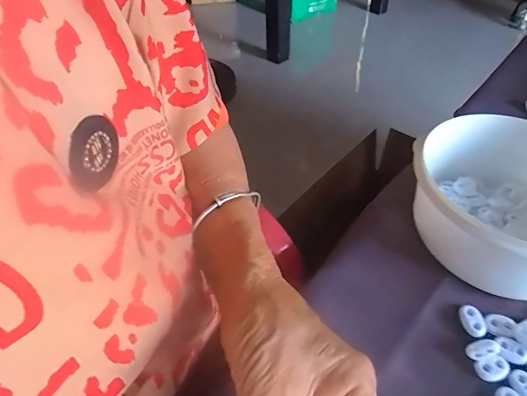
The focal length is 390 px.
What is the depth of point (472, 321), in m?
0.281
